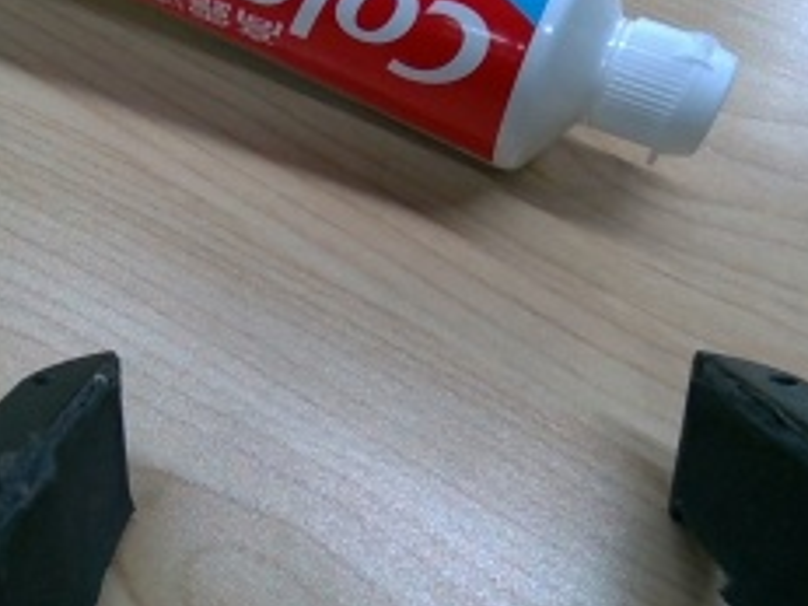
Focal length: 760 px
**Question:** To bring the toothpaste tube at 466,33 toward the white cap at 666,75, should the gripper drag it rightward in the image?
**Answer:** yes

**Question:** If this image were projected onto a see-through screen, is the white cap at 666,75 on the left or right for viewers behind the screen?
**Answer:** left

